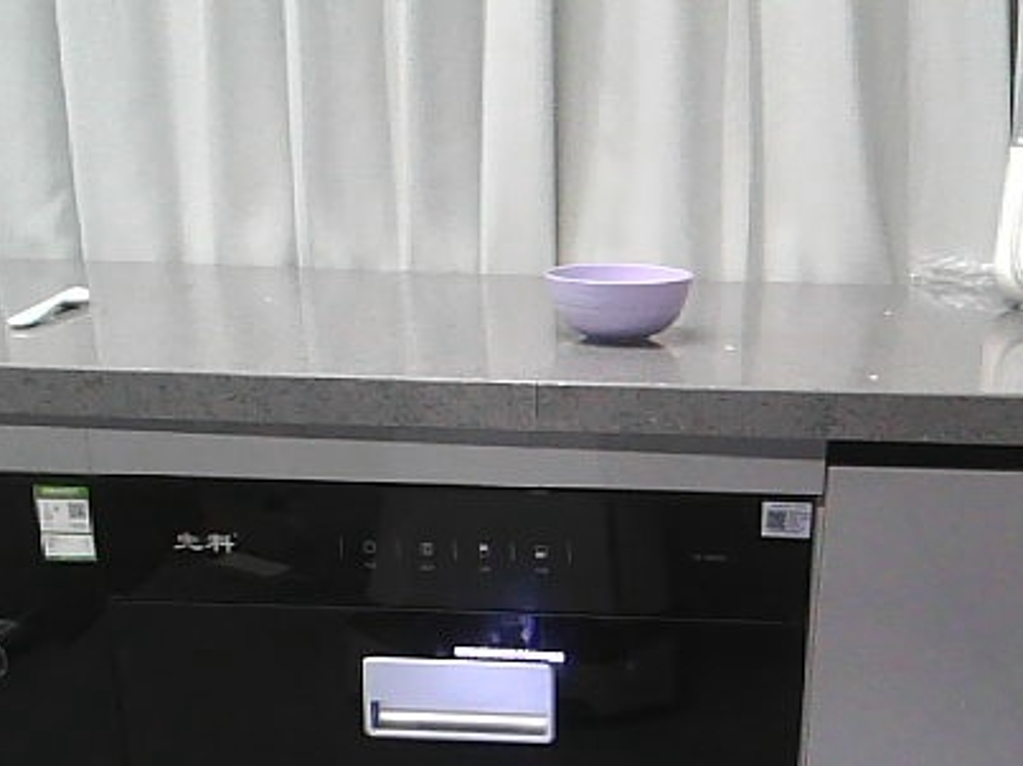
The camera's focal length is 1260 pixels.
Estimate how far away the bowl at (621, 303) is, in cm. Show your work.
True size ~ 11.2 cm
Edges: (554, 303), (684, 303)
Size in pixels = 684 - 554 = 130 px
Depth = focal length * true size / size in pixels = 1260 * 11.2 / 130 = 108.6 cm
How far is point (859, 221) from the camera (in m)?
1.519
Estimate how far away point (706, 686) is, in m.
1.062
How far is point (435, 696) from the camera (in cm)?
107.8
